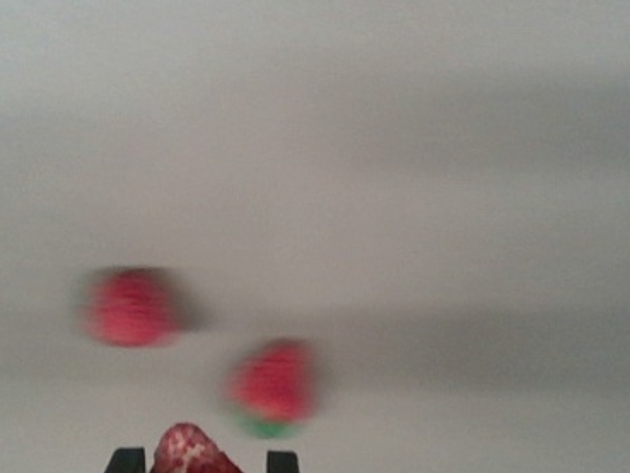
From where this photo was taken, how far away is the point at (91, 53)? ~9.5 inches
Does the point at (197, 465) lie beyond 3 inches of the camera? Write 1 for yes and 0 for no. 1
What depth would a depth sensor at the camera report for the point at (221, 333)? ~10.9 inches
